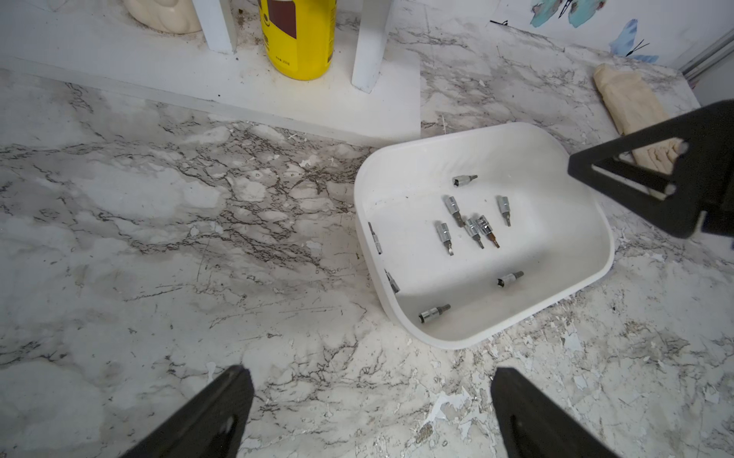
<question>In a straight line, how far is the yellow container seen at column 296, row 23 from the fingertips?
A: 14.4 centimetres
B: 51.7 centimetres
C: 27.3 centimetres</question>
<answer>C</answer>
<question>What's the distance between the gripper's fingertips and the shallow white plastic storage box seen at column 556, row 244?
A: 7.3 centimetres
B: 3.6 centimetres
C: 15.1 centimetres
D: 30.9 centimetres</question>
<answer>D</answer>
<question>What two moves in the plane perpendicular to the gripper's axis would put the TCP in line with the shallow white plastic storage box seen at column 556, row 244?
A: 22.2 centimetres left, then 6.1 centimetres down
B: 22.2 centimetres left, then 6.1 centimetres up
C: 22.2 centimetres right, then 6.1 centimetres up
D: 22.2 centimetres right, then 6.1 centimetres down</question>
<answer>D</answer>
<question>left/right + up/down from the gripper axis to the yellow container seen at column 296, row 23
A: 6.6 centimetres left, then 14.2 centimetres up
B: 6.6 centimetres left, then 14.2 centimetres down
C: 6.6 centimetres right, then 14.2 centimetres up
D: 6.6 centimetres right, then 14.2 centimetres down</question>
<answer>A</answer>
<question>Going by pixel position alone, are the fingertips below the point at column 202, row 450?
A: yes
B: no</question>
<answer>B</answer>
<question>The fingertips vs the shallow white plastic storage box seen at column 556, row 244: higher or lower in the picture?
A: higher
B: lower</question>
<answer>B</answer>
